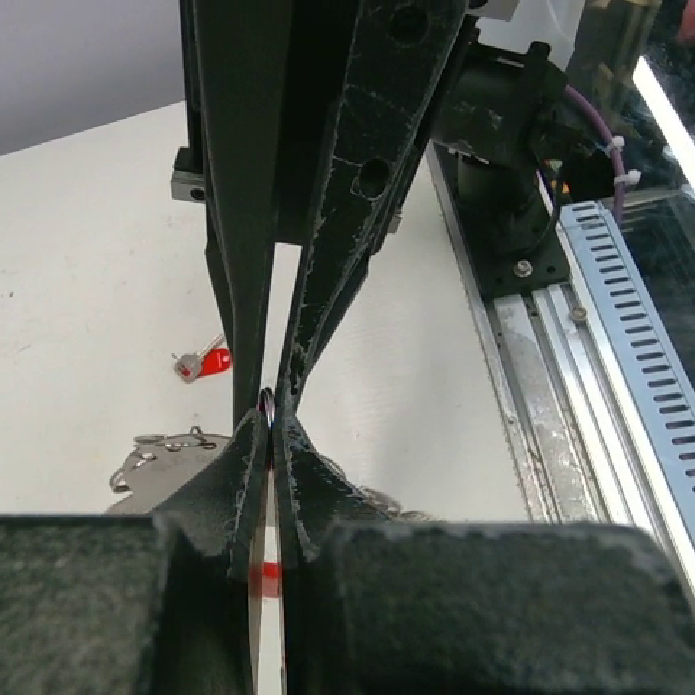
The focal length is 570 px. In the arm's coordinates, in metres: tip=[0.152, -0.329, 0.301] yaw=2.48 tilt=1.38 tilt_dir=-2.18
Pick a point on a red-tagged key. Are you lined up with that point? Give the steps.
Red-tagged key: pixel (217, 361)
Going straight down, the gripper lands at: (388, 567)
Gap right in the picture ≈ -0.131 m
Gap up in the picture ≈ 0.172 m
Picture right, in the arm's axes = (cos(yaw), sin(yaw)) = (cos(2.48), sin(2.48)) = (-0.789, 0.614)
Picture up, in the arm's axes = (-sin(yaw), cos(yaw)) = (-0.614, -0.789)
Move = gap right × picture right + gap up × picture up = -0.131 × (-0.789, 0.614) + 0.172 × (-0.614, -0.789) = (-0.002, -0.216) m
Goal = tip + move = (0.152, -0.329) + (-0.002, -0.216) = (0.150, -0.545) m
Distance to move = √((-0.002)² + (-0.216)²) = 0.216 m
Lined up (within 0.02 m)? 0.216 ≥ 0.02, so no
